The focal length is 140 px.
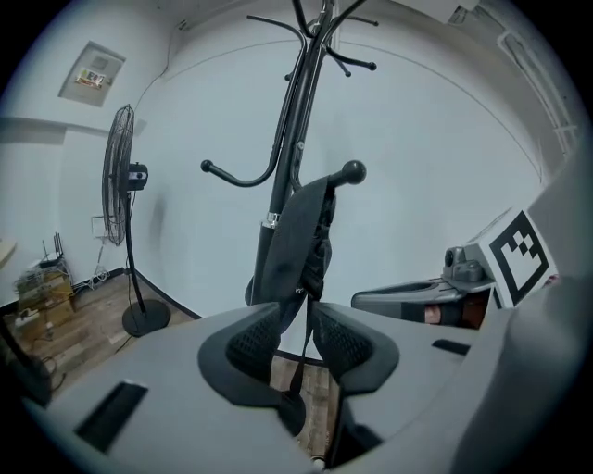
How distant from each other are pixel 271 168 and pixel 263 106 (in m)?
0.744

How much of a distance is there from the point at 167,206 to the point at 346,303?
1.403 m

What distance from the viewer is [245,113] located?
638 mm

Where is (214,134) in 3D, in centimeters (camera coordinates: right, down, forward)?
(-50.9, -62.7, 69.3)

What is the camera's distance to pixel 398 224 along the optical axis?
58.5cm

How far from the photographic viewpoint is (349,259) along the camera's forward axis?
25.26 inches

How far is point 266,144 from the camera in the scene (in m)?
0.641

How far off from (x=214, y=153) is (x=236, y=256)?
0.643 m

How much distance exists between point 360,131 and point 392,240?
0.549m

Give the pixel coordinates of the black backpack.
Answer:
[296, 242]

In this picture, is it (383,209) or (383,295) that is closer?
(383,295)

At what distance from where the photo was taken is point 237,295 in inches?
31.89

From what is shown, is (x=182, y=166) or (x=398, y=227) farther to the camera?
(x=182, y=166)

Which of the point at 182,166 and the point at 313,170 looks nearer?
the point at 313,170

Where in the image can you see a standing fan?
(121, 185)

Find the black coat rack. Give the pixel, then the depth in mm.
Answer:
(292, 121), 188 mm

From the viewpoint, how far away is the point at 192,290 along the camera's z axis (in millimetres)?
911

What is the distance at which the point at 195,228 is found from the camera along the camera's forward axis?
0.812m

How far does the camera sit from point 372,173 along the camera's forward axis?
1.890 feet

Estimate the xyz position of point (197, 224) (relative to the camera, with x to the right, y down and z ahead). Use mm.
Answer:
(-637, -67, 801)
